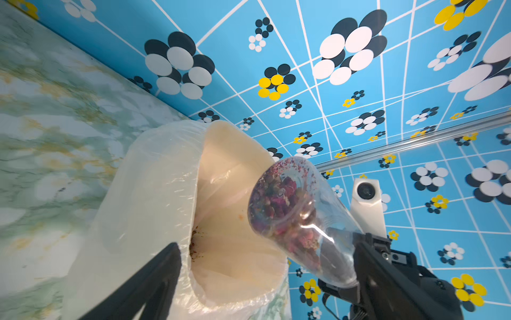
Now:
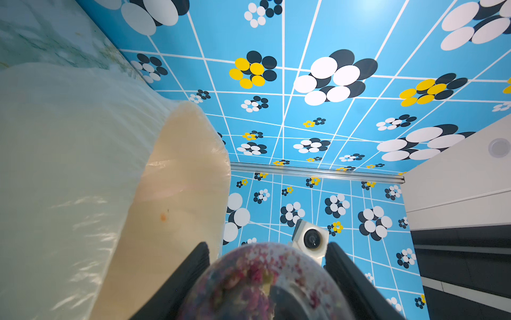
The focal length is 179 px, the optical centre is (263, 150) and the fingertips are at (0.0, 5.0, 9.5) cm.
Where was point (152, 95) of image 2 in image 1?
[196, 123]
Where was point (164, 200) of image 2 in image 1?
[237, 204]
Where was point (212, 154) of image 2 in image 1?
[257, 155]
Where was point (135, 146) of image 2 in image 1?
[191, 150]
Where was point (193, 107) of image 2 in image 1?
[225, 123]
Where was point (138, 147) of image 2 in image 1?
[191, 148]
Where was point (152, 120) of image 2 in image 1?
[197, 136]
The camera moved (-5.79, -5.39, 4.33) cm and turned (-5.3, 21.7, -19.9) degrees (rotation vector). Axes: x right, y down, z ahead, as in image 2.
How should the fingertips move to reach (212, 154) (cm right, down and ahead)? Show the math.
In image 1: (257, 155)
Lens distortion: small
Corrected for the turn = (257, 155) rotated by (5.3, -21.7, 19.9) degrees = (188, 123)
Disparity in y = 123 - 154 = -31 px
Pixels from centre = 123 - 150 = -27 px
Depth = (focal length * move down - pixels from centre * move ahead) / disparity = (179 * (-5.39) - (-27) * 4.33) / (-31) = (-964.81 - (-116.91)) / (-31) = -847.9 / (-31) = 27.4 cm
Right of the camera = (x - centre x) * depth / focal length = (212 - 263) * 27.4 / 179 = -7.8 cm
Down from the camera = (y - centre y) * depth / focal length = (154 - 150) * 27.4 / 179 = 0.6 cm
From the fingertips = (right, down, depth) - fingertips = (-7.8, 0.6, 27.4) - (0.0, 5.0, 9.5) = (-7.8, -4.4, 17.9) cm
Between the fingers? no
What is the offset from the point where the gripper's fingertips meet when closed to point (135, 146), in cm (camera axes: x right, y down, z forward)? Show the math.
In image 1: (191, 150)
Lens distortion: small
Corrected for the turn = (191, 150) rotated by (5.3, -21.7, 19.9) degrees = (102, 85)
Disparity in y = 85 - 146 = -61 px
Pixels from centre = 85 - 150 = -65 px
Depth = (focal length * move down - pixels from centre * move ahead) / disparity = (179 * (-5.39) - (-65) * 4.33) / (-61) = (-964.81 - (-281.45)) / (-61) = -683.36 / (-61) = 11.2 cm
Right of the camera = (x - centre x) * depth / focal length = (135 - 263) * 11.2 / 179 = -8.0 cm
Down from the camera = (y - centre y) * depth / focal length = (146 - 150) * 11.2 / 179 = -0.3 cm
From the fingertips = (right, down, depth) - fingertips = (-8.0, -0.3, 11.2) - (0.0, 5.0, 9.5) = (-8.0, -5.3, 1.7) cm
Between the fingers? no
